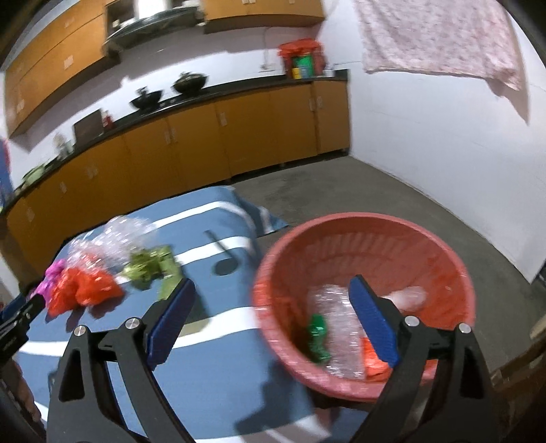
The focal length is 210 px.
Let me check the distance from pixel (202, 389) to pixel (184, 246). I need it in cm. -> About 22.6 centimeters
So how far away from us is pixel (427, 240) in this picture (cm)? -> About 25.3 centimeters
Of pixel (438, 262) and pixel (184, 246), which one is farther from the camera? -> Pixel (184, 246)
